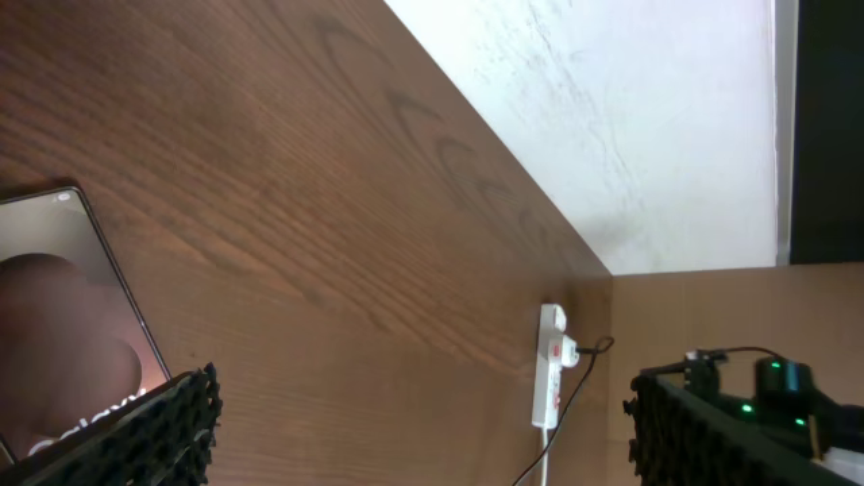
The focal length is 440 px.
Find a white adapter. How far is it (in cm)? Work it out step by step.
Location: (556, 346)
Edge pixels: (552, 427), (561, 306)
Size in pixels = √((561 - 552)² + (427 - 306)²) = 121 px
True size ≈ 20.4 cm
Distance from the camera = focal length × true size / size in pixels = 440 × 20.4 / 121 = 74.2 cm
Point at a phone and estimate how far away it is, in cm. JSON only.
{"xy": [83, 363], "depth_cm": 24.8}
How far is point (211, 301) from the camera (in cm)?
31.6
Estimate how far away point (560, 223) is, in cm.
90.1
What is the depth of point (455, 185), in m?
0.592
